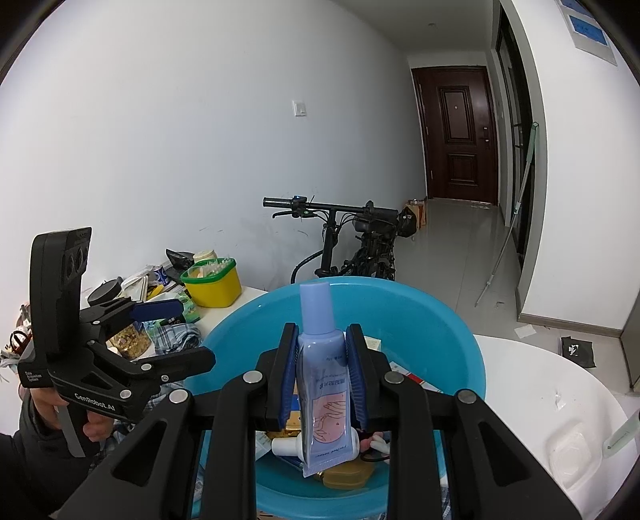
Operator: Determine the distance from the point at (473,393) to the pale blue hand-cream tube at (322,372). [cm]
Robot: Around 6.4 cm.
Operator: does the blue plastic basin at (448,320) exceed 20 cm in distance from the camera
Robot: Yep.
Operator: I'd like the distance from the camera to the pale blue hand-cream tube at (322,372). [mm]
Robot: It's roughly 103 mm from the lens.
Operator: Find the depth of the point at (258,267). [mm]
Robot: Approximately 1099 mm.
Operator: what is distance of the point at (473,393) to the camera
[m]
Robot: 0.063 m.
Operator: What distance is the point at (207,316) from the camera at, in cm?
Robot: Roughly 53.5 cm from the viewpoint.
